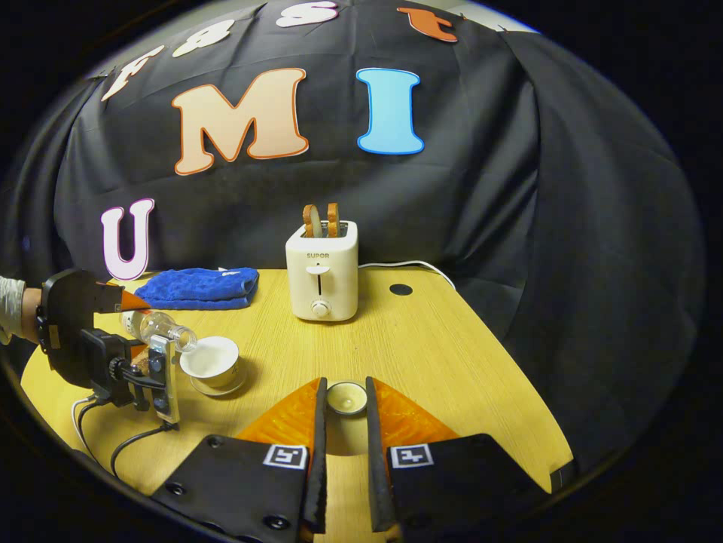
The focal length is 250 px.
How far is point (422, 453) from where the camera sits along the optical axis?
63 mm

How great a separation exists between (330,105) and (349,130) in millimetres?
94

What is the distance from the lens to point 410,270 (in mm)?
682

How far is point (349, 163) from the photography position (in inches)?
21.50

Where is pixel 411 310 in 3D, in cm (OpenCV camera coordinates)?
(10.4, 9.0, 48.6)

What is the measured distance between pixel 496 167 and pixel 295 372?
0.69 metres

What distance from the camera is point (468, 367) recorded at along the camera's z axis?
0.32m

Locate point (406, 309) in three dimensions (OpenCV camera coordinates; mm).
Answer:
(93, 89, 490)

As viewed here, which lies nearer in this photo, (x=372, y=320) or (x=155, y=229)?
(x=372, y=320)

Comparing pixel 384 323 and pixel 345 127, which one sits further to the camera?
pixel 345 127

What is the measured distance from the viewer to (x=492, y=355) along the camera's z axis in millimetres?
337

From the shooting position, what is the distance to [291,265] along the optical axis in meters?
0.40

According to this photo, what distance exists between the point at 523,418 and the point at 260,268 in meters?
0.74

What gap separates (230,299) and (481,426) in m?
0.53

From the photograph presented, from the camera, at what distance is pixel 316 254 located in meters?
0.38

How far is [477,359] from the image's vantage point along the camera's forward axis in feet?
1.09

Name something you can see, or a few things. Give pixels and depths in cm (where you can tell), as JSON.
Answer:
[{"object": "teacup lid", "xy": [346, 397]}, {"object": "cup", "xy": [212, 360], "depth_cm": 25.5}, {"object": "cream toaster", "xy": [321, 275], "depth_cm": 39.4}, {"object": "bottle", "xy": [163, 326]}, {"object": "folded blue cloth", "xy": [200, 289], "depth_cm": 48.9}]

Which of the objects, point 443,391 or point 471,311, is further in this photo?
point 471,311
